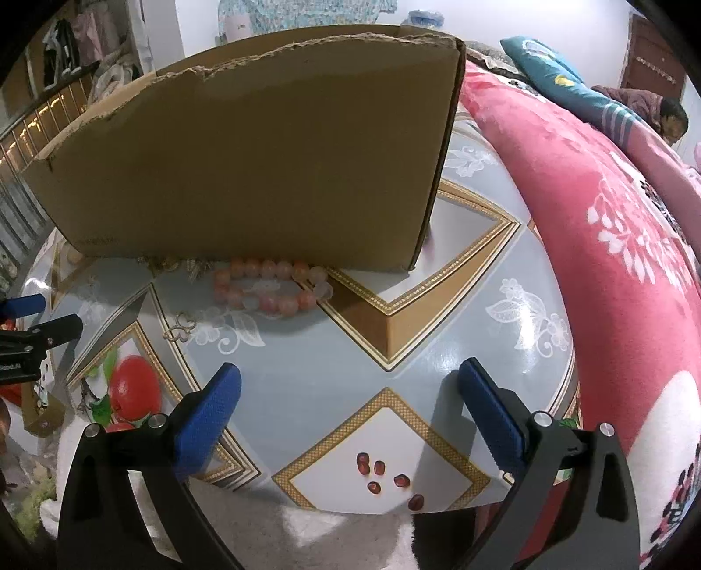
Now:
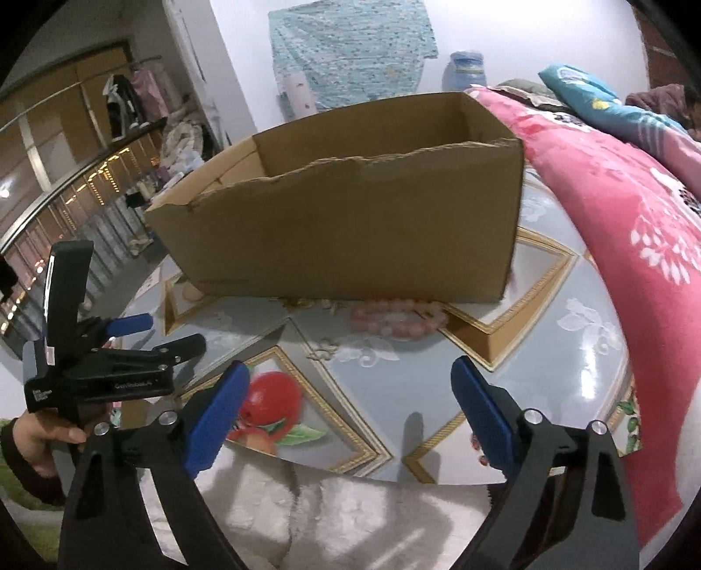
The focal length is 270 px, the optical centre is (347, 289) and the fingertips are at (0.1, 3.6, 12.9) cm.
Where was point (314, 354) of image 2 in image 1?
[171, 333]
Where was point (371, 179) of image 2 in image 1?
[220, 97]
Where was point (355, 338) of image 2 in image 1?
[216, 312]
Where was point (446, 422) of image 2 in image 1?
[328, 433]
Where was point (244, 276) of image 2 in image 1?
[108, 235]
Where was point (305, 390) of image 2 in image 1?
[163, 381]
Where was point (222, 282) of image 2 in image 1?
[94, 242]
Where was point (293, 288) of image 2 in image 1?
[156, 246]
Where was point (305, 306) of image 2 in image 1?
[169, 268]
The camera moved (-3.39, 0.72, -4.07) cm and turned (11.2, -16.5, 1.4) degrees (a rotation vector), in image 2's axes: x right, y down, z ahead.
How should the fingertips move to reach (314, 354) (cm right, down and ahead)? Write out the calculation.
Same point in image 1: (171, 333)
Lens distortion: too large to triangulate
Depth ≈ 17.8 cm
Right of the camera = (x − centre x) × depth ÷ focal length = (314 − 347) × 17.8 ÷ 270 = -2.2 cm
Down from the camera = (y − centre y) × depth ÷ focal length = (354 − 289) × 17.8 ÷ 270 = 4.3 cm
From the fingertips = (right, down, depth) − fingertips = (-2.2, 4.3, 17.8) − (0.1, 3.6, 12.9) = (-2.3, 0.7, 4.9) cm
Between the fingers? no
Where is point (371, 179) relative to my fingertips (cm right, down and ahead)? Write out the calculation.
Same point in image 1: (220, 97)
Lens distortion: too large to triangulate
Depth ≈ 12.2 cm
Right of the camera ≈ 1.2 cm
Down from the camera ≈ -5.3 cm
From the fingertips = (right, down, depth) − fingertips = (1.2, -5.3, 12.2) − (0.1, 3.6, 12.9) = (1.1, -8.9, -0.7) cm
Between the fingers? no
